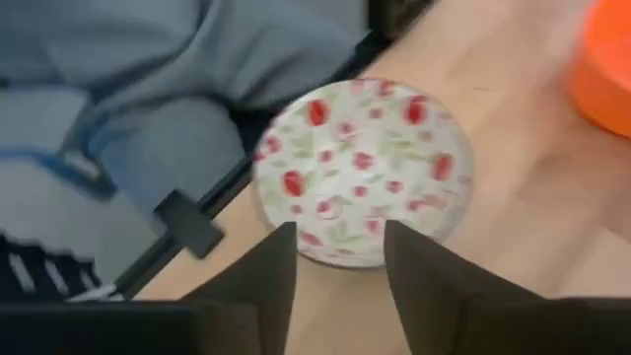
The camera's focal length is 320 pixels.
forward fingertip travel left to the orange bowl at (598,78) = 4.5 in
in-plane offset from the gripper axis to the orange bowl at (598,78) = 6.6 in to the right; 1.8 in up
